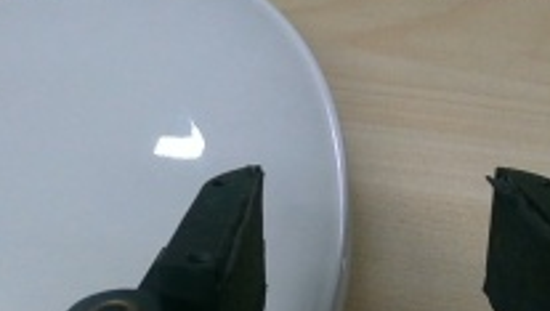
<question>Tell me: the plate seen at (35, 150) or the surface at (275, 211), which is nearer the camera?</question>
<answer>The surface at (275, 211) sits closer.</answer>
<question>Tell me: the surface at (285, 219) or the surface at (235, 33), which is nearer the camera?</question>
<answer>The surface at (285, 219) sits closer.</answer>
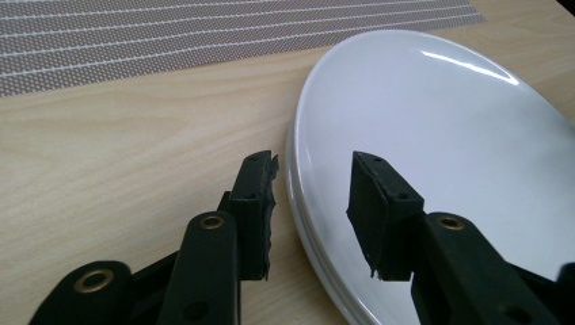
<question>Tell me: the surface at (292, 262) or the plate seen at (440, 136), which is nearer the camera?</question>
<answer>The surface at (292, 262) sits closer.</answer>
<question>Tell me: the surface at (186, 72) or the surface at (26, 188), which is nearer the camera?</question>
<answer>The surface at (26, 188) sits closer.</answer>
